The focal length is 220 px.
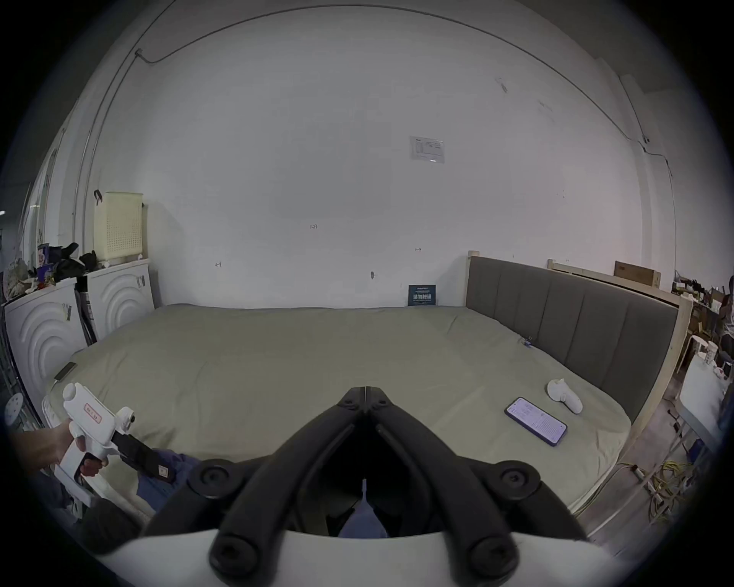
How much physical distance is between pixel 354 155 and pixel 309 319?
3.094 feet

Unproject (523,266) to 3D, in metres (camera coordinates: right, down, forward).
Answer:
(0.649, -0.114, 0.744)

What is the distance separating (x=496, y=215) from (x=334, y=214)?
104.6cm

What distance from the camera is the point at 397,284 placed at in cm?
127.4

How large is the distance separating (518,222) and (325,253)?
1333 mm

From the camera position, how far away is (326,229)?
1.17 metres

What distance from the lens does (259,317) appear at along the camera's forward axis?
40.52 inches

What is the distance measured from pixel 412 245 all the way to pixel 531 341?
2.693ft

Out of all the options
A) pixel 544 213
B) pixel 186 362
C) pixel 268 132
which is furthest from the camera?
pixel 544 213

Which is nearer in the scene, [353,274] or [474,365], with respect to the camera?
[474,365]

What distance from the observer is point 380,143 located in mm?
1074

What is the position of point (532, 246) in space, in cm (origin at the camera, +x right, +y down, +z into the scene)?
(122.3, -35.1, 128.3)

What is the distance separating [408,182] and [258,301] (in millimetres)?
1144

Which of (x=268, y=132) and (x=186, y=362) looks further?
(x=268, y=132)

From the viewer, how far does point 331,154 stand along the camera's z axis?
42.26 inches

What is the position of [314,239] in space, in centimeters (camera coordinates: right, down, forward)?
(-30.0, -31.1, 117.9)

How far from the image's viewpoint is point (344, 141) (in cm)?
106.0

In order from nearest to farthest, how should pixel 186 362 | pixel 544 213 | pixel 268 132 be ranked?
1. pixel 186 362
2. pixel 268 132
3. pixel 544 213

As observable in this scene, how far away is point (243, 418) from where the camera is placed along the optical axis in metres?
0.38

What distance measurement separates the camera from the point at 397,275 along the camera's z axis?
1262 mm

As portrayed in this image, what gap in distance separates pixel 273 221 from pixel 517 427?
1.38 m

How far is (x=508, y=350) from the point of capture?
2.079ft
